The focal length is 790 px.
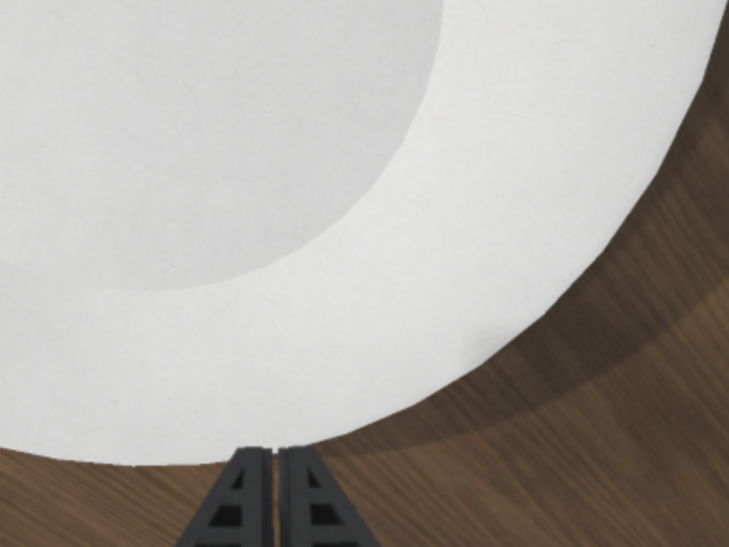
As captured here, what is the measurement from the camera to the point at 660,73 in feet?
0.580

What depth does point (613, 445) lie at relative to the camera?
0.877ft

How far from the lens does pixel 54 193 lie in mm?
190

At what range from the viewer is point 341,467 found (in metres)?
0.261

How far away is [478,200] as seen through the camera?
0.197m

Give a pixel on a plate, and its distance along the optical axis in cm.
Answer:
[164,125], 18.4 cm

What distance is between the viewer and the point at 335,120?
0.189 meters

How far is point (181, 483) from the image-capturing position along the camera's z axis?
258 millimetres

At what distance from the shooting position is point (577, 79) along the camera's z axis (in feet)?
0.591
